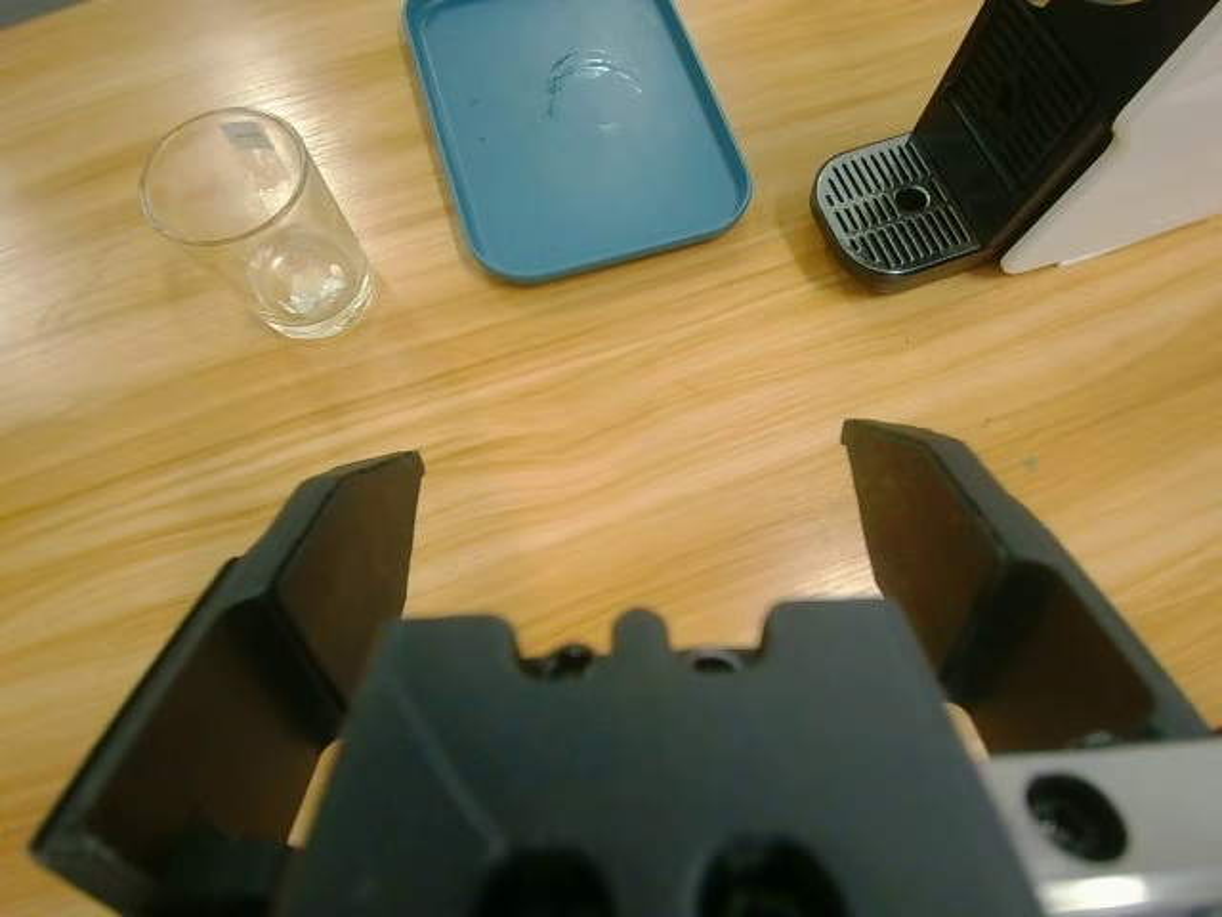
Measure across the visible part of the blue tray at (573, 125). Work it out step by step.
Real span: about 17.3 cm
Edge pixels: (436, 151), (709, 83)
Span in pixels = sqrt((709 - 436)^2 + (151 - 83)^2) = 281 px
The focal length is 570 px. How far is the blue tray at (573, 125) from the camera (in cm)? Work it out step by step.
Depth = focal length * real span / span in pixels = 570 * 17.3 / 281 = 35.1 cm
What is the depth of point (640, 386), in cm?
31.0
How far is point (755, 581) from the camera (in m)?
0.285
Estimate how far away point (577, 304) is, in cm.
32.1
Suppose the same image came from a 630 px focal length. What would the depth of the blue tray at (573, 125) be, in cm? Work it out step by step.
Depth = focal length * real span / span in pixels = 630 * 17.3 / 281 = 38.8 cm
